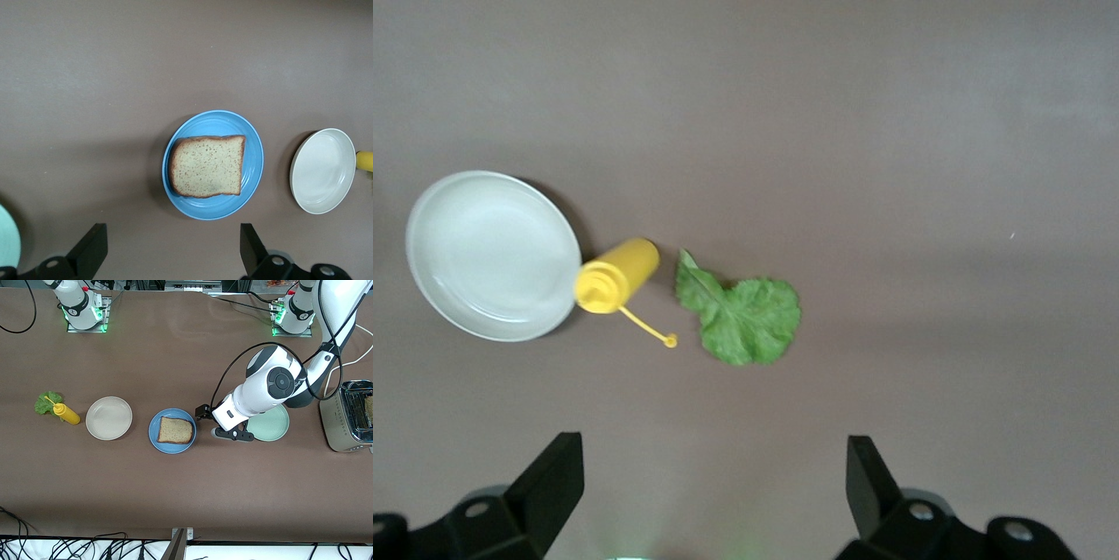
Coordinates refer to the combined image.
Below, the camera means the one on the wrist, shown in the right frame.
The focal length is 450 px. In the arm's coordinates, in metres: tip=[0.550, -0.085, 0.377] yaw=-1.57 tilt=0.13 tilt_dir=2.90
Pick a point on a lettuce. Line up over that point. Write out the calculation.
Lettuce: at (745, 318)
Spot straight below the gripper: (745, 258)
Offset right in the picture ≈ 0.000 m
Offset up in the picture ≈ -0.068 m
Picture right, in the arm's axes = (cos(yaw), sin(yaw)) = (cos(-1.57), sin(-1.57)) = (0.001, -1.000)
Picture up, in the arm's axes = (-sin(yaw), cos(yaw)) = (1.000, 0.001)
Move = offset right · picture right + offset up · picture up = 0.000 · (0.001, -1.000) + (-0.068) · (1.000, 0.001) = (-0.068, 0.000) m
Goal = tip + move = (0.550, -0.085) + (-0.068, 0.000) = (0.482, -0.085) m
Distance to move = √((-0.068)² + 0.000²) = 0.068 m
Lined up before moving (within 0.02 m)? 0.068 ≥ 0.02, so no
